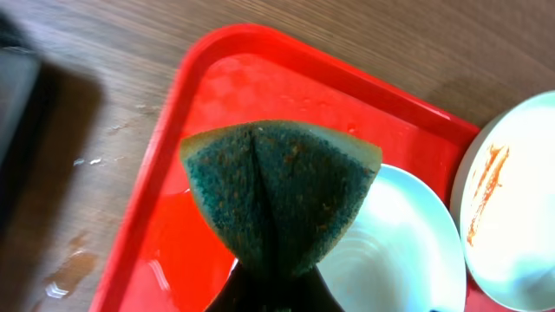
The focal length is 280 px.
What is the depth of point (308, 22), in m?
0.212
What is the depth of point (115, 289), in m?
0.167
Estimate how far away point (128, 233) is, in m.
0.166
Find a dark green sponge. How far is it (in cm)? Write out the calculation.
Pixel: (282, 173)
Endpoints: (195, 199), (362, 199)
Apparent size = 362 − 195 = 167 px
Actual size ≈ 4.1 cm
Depth = focal length × actual size ÷ apparent size = 280 × 4.1 ÷ 167 = 6.9 cm
